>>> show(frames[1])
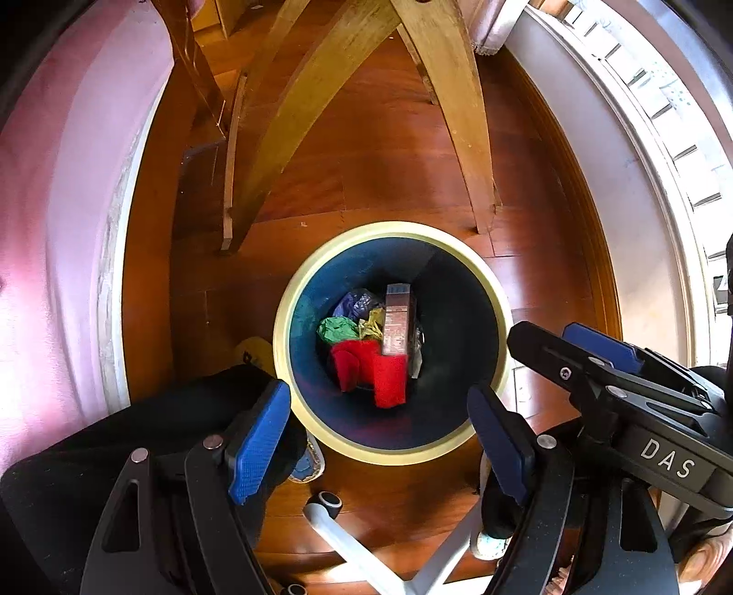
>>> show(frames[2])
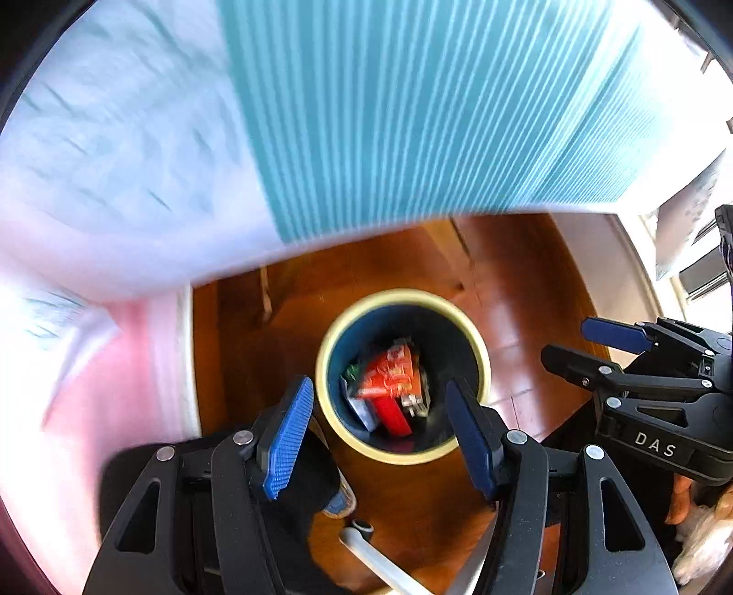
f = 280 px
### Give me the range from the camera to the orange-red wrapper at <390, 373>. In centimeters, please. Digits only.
47.0

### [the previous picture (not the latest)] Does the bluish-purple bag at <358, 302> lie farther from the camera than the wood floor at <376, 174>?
No.

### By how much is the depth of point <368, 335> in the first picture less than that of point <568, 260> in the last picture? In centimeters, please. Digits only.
23.8

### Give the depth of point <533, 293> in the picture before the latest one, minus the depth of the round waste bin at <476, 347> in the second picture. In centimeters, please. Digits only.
16.4

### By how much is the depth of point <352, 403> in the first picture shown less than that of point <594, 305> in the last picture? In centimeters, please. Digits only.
20.1

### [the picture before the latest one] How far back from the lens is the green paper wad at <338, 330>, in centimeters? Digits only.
41.8

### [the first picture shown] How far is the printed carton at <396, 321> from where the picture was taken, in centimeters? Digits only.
40.3

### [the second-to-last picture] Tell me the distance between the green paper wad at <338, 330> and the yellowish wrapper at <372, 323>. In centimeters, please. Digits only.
5.3

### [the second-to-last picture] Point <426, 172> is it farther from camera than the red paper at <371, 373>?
Yes.

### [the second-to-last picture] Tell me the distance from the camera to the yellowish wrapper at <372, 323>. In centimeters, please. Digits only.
42.9

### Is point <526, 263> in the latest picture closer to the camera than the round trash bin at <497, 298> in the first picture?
No.

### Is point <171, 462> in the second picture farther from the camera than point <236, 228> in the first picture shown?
No.

